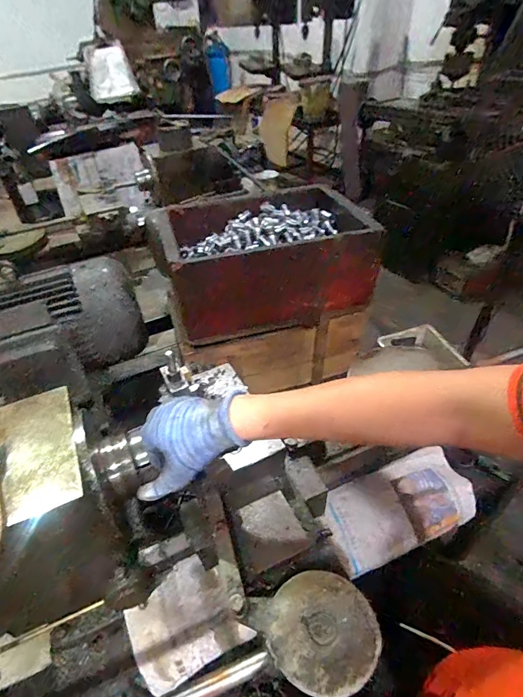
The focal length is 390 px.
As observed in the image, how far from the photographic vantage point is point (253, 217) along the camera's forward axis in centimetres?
79.3

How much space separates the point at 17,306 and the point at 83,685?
54.5 cm

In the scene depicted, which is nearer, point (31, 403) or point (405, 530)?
point (31, 403)

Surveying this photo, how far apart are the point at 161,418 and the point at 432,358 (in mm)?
500

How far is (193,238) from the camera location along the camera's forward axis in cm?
76.1

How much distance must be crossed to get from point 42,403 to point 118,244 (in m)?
0.881

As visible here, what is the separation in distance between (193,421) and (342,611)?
228 millimetres

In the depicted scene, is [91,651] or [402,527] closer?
[91,651]

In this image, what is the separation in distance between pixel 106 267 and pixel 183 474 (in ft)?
1.485

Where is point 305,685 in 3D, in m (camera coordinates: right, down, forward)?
(0.038, 0.290, 0.320)

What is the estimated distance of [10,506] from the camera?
0.314m

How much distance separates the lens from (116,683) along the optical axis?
1.527 feet

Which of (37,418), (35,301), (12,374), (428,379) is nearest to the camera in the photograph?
(428,379)

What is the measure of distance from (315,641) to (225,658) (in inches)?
9.48

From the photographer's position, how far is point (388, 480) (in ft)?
2.007

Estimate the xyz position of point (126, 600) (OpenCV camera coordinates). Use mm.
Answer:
(-159, 296, 428)

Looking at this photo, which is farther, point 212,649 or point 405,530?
point 405,530

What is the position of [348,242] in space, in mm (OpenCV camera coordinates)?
(138, -169, 649)

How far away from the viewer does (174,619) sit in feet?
1.597

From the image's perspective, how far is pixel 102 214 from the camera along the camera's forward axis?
3.710 ft

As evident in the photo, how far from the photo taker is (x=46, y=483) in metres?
0.333

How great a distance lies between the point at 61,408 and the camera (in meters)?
0.402

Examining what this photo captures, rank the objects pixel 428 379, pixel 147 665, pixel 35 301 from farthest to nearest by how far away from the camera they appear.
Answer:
pixel 35 301, pixel 147 665, pixel 428 379
